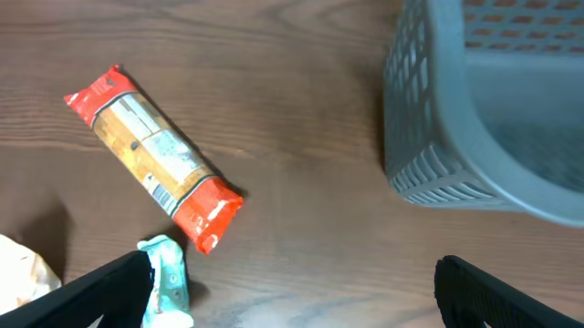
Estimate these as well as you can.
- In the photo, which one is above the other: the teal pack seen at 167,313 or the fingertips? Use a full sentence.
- The fingertips appear above the teal pack seen at 167,313 in the photo.
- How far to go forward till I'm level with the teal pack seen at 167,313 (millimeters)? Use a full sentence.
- Along the gripper's pointing direction, the teal pack seen at 167,313 lies ahead of the fingertips by 148 millimeters.
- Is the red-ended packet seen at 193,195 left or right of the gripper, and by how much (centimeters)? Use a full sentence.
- The arm's lateral step to align the jaws with the red-ended packet seen at 193,195 is 12.6 centimeters left.
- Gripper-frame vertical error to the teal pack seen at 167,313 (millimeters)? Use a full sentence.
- The TCP, moving up or down in the gripper frame to center on the teal pack seen at 167,313, needs to go 220 millimeters down.
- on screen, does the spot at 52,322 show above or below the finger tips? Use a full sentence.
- The spot at 52,322 appears below the finger tips in the photo.
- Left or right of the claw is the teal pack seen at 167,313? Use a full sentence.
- With the gripper as reference, the teal pack seen at 167,313 sits to the left.
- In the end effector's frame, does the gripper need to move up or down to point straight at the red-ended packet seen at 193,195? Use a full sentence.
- In the end effector's frame, the vertical direction toward the red-ended packet seen at 193,195 is down.
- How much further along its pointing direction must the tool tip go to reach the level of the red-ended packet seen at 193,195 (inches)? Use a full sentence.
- The forward distance from the fingertips along the gripper's axis to the red-ended packet seen at 193,195 is 9.8 inches.
